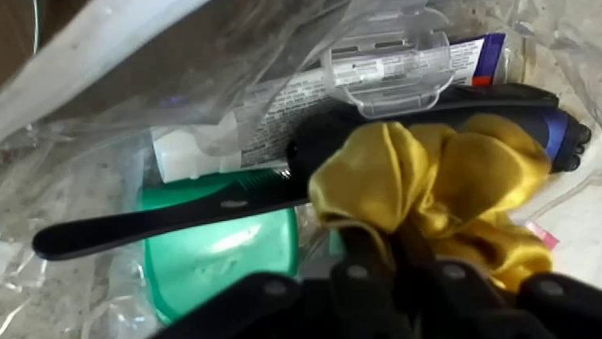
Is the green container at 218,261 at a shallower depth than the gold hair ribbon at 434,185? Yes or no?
No
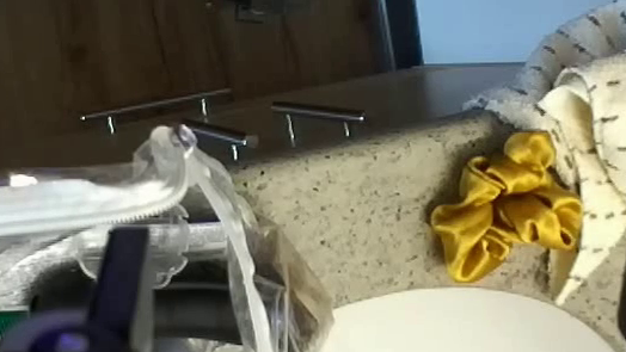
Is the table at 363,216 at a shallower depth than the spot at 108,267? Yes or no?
No
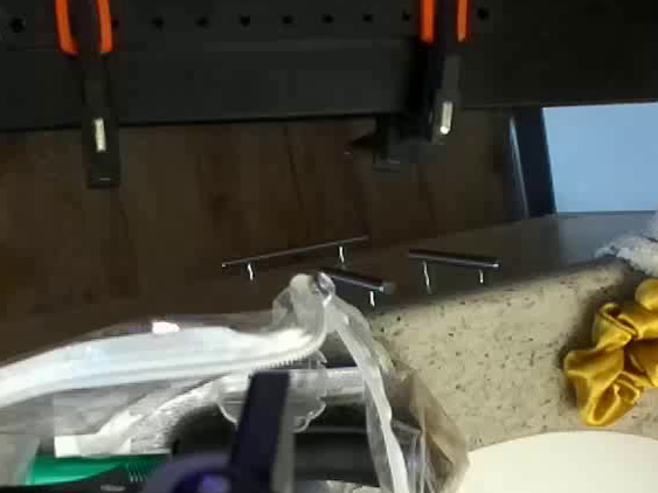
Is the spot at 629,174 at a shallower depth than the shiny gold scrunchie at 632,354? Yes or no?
No
